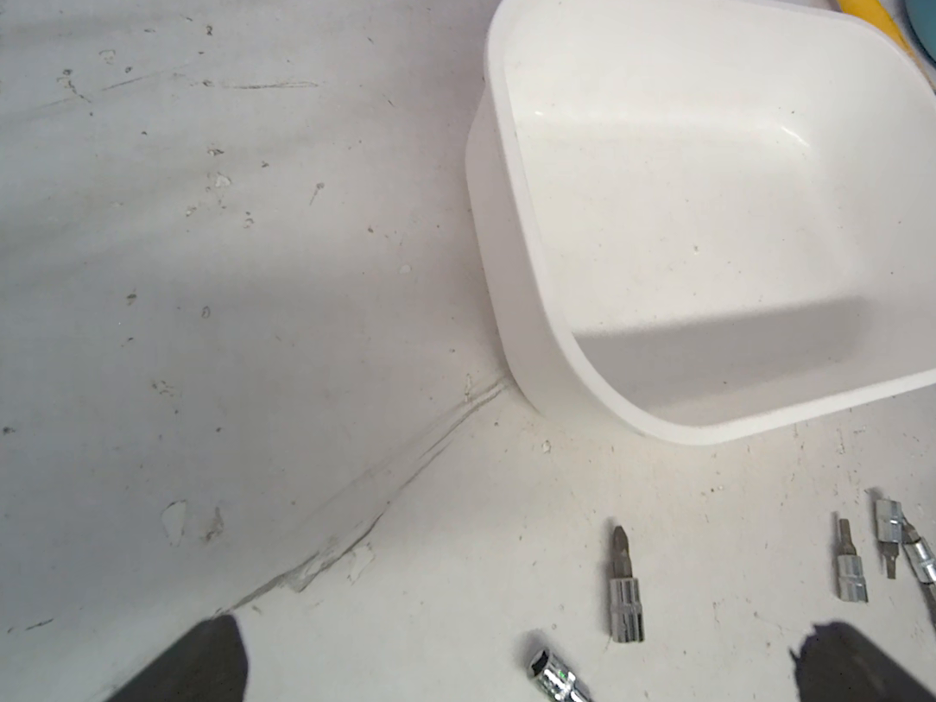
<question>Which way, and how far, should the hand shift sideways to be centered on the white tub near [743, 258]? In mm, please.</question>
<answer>right 107</answer>
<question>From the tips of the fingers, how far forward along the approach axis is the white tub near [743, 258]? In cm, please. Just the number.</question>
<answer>21.4</answer>
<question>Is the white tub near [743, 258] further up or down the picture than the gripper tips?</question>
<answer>up</answer>
